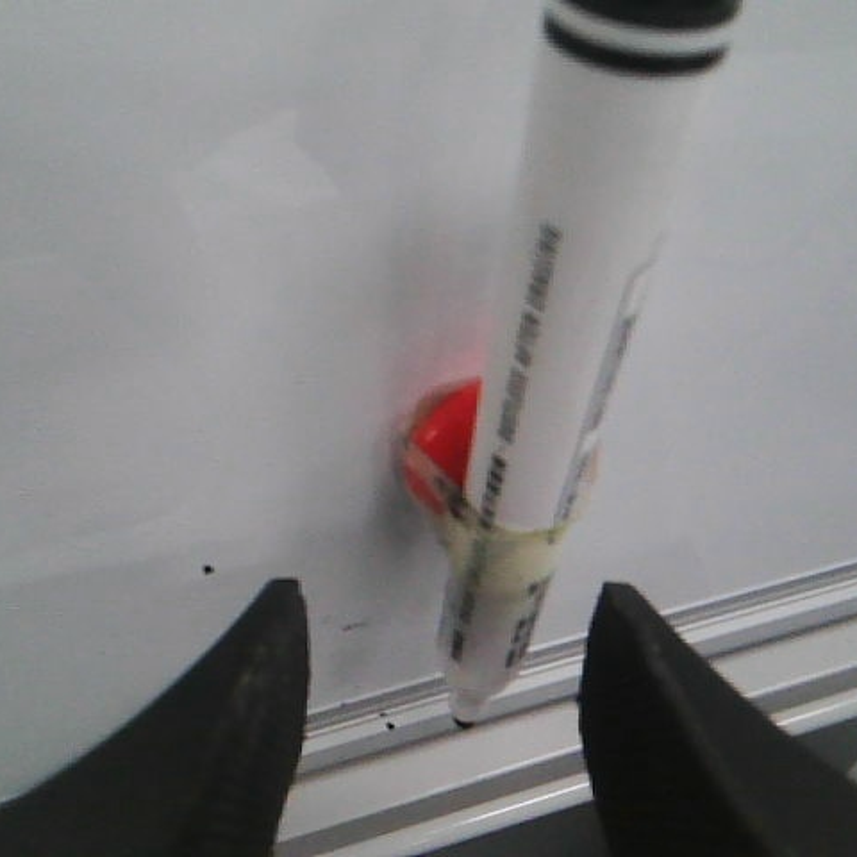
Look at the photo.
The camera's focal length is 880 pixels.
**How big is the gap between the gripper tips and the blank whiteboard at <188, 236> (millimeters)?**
Distance is 61 millimeters.

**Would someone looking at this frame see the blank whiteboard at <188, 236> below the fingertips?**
No.

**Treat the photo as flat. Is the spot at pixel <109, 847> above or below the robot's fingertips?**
In the photo, the spot at pixel <109, 847> is below the robot's fingertips.

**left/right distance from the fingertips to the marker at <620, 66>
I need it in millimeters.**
Maybe 14 millimeters to the right.

